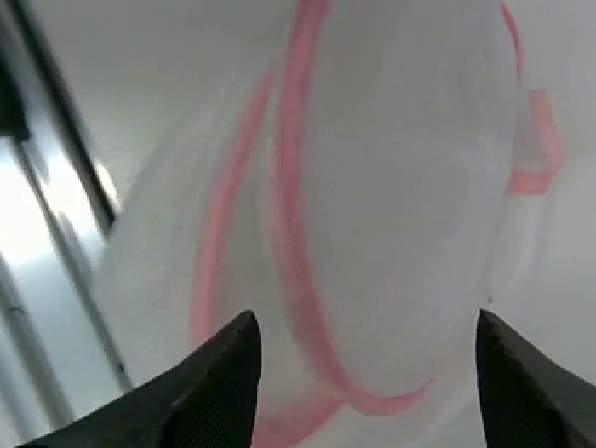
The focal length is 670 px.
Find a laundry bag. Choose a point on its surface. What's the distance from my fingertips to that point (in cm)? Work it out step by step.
Where the fingertips would meet: pixel (364, 330), depth ≈ 14.9 cm
Laundry bag: pixel (348, 191), depth ≈ 28.4 cm
Ahead = object depth - fingertip depth = 28.4 - 14.9 = 13.5 cm
Right of the fingertips ≈ -0.9 cm
Down from the fingertips ≈ -4.0 cm
Total distance = √(ahead² + right² + down²) = √(13.5² + (-0.9)² + (-4.0)²) = 14.1 cm
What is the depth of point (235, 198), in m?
0.28
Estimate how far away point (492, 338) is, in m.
0.13
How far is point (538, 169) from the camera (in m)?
0.30
